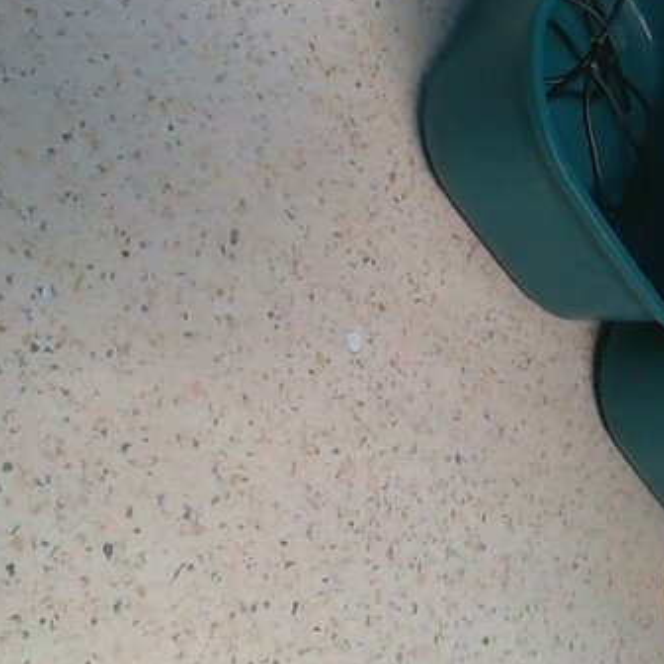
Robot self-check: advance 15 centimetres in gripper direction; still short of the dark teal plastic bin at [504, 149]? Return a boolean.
True
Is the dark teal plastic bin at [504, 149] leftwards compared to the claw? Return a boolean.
False
